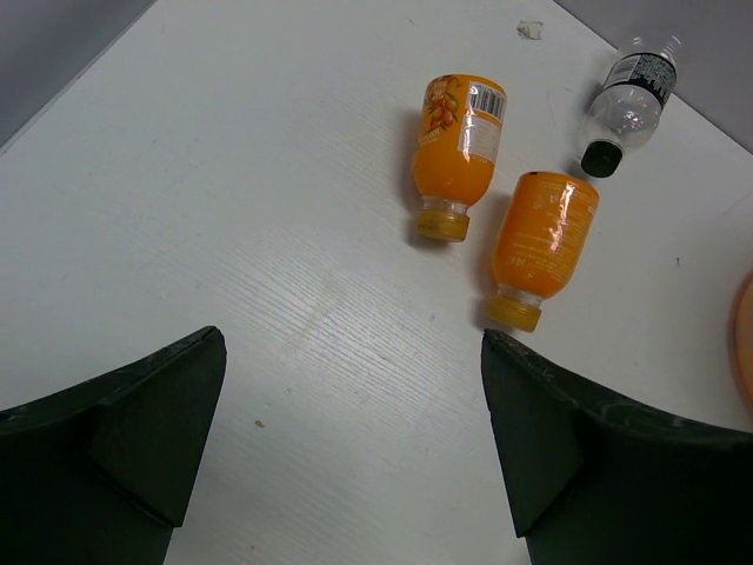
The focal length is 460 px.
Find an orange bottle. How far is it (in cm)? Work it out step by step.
Pixel: (464, 105)
Opposite edges: (441, 239), (469, 75)
Size in the image = sqrt((469 - 441)**2 + (239 - 75)**2) = 166 px
Real size ~ 11.9 cm
Distance = focal length * real size / size in the image = 460 * 11.9 / 166 = 33.0 cm
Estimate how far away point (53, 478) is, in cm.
7.1
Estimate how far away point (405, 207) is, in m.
0.381
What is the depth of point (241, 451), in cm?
31.6
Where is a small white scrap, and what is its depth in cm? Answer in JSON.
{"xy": [530, 30], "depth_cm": 44.9}
